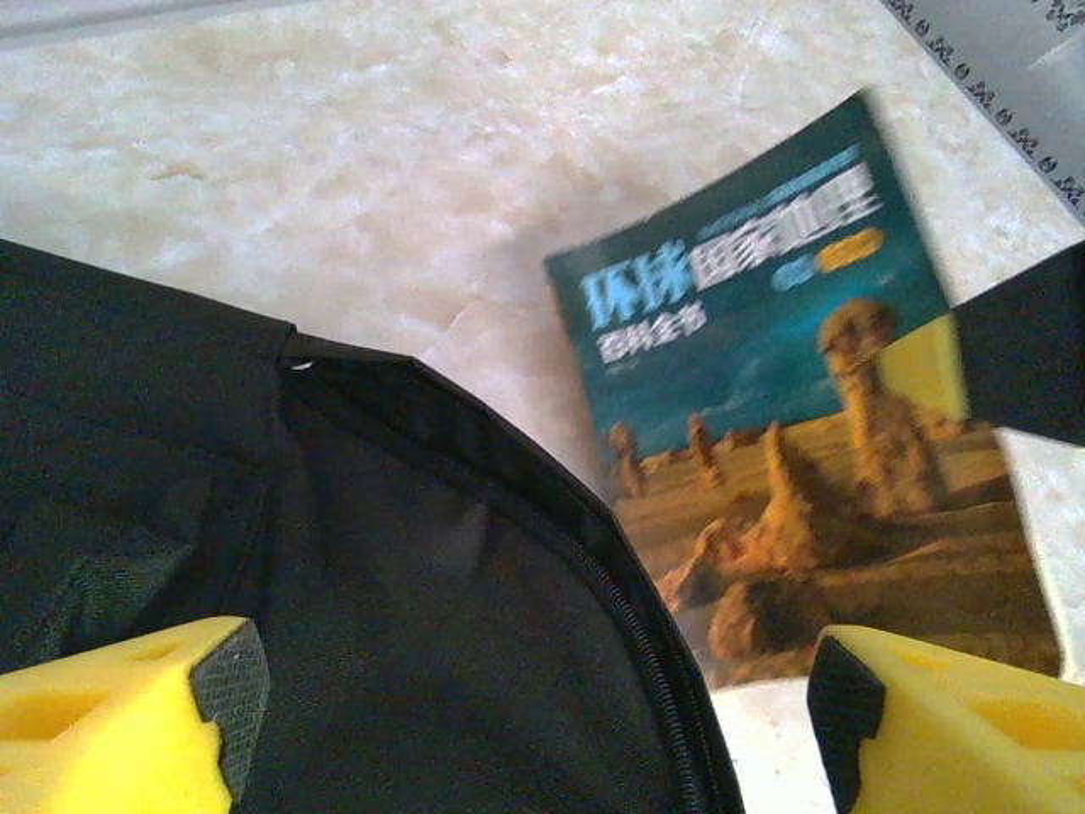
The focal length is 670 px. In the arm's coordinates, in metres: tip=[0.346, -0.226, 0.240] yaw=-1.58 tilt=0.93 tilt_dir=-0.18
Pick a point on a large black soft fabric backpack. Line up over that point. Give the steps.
Large black soft fabric backpack: pixel (472, 643)
Where the gripper would land: (440, 698)
Offset right in the image ≈ 0.009 m
Offset up in the image ≈ 0.017 m
Image right, in the arm's axes = (cos(yaw), sin(yaw)) = (cos(-1.58), sin(-1.58)) = (-0.009, -1.000)
Image up, in the arm's axes = (-sin(yaw), cos(yaw)) = (1.000, -0.009)
Move = offset right · image right + offset up · image up = 0.009 · (-0.009, -1.000) + 0.017 · (1.000, -0.009) = (0.017, -0.009) m
Goal = tip + move = (0.346, -0.226) + (0.017, -0.009) = (0.363, -0.235) m
Distance to move = √(0.017² + (-0.009)²) = 0.019 m
Lined up before the move (within 0.02 m)? 0.019 < 0.02, so yes
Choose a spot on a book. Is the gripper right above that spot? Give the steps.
Book: pixel (811, 482)
Where the gripper would land: (440, 698)
Offset right in the image ≈ 0.147 m
Offset up in the image ≈ 0.085 m
Image right, in the arm's axes = (cos(yaw), sin(yaw)) = (cos(-1.58), sin(-1.58)) = (-0.009, -1.000)
Image up, in the arm's axes = (-sin(yaw), cos(yaw)) = (1.000, -0.009)
Move = offset right · image right + offset up · image up = 0.147 · (-0.009, -1.000) + 0.085 · (1.000, -0.009) = (0.084, -0.148) m
Goal = tip + move = (0.346, -0.226) + (0.084, -0.148) = (0.430, -0.374) m
Distance to move = √(0.084² + (-0.148)²) = 0.170 m
Lined up (within 0.02 m)? 0.170 ≥ 0.02, so no
